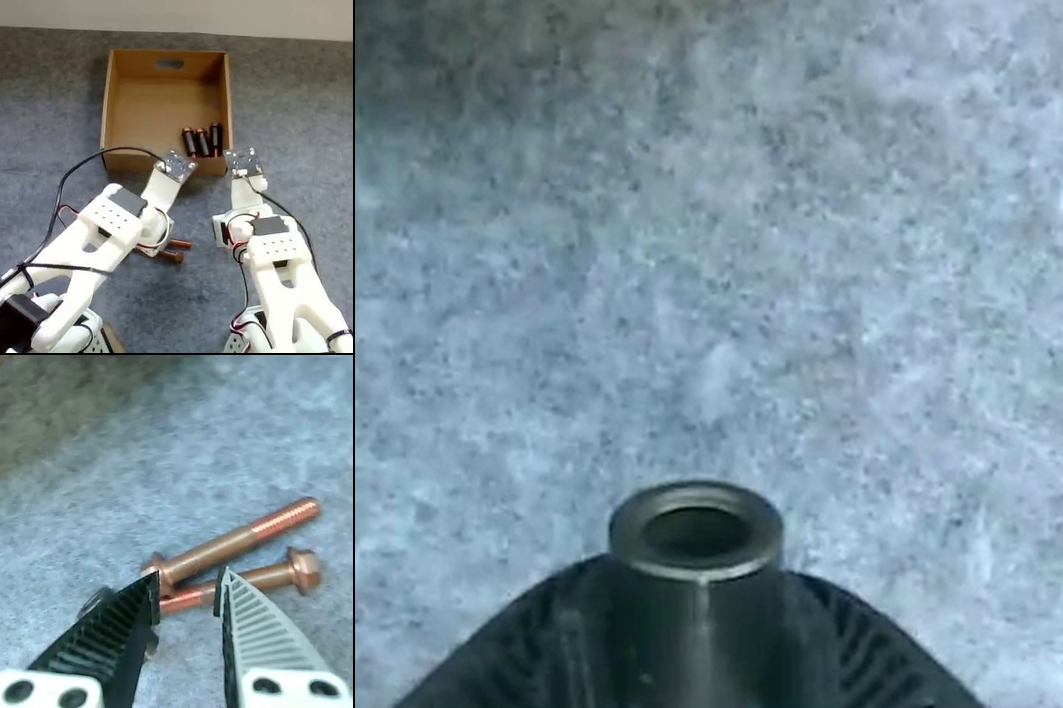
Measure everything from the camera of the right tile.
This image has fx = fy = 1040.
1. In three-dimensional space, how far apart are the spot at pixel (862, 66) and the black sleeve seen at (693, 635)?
Somewhere around 7.9 centimetres.
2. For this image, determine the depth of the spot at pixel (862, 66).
Somewhere near 14.1 centimetres.
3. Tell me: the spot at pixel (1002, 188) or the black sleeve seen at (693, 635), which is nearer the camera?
The black sleeve seen at (693, 635) is closest.
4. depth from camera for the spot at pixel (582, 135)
It's roughly 14.6 centimetres from the lens.
